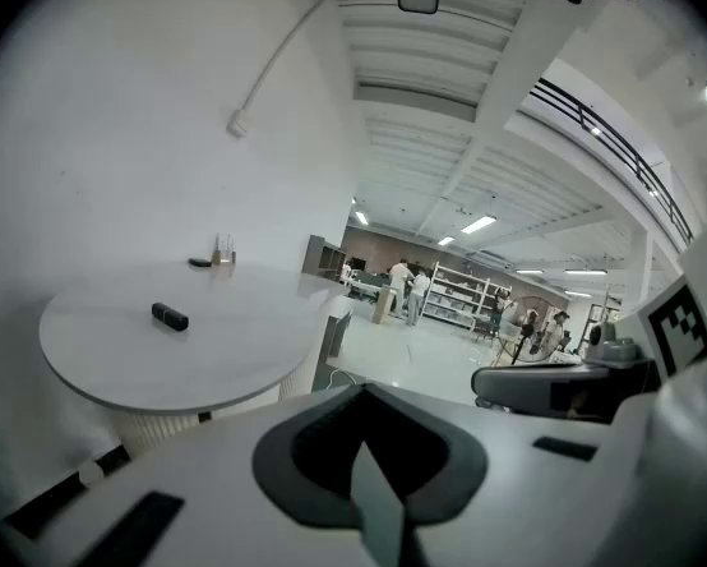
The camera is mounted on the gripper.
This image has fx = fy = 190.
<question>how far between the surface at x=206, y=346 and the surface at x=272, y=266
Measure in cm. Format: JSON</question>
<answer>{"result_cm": 98.9}</answer>
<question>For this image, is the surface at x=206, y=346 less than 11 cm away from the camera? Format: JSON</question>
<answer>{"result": false}</answer>
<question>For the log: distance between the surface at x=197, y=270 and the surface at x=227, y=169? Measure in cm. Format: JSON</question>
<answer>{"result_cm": 40.6}</answer>
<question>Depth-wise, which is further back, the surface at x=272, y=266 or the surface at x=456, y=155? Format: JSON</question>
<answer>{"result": "surface at x=456, y=155"}</answer>
